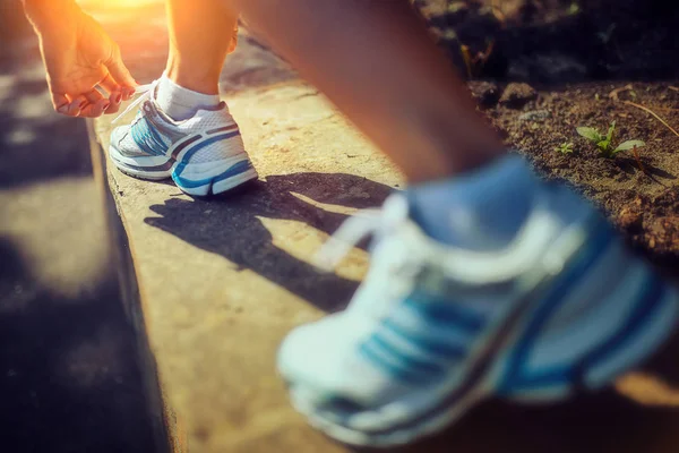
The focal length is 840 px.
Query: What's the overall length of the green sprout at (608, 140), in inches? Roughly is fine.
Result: 3 in.
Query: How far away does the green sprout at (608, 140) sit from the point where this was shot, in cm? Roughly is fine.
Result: 107 cm.
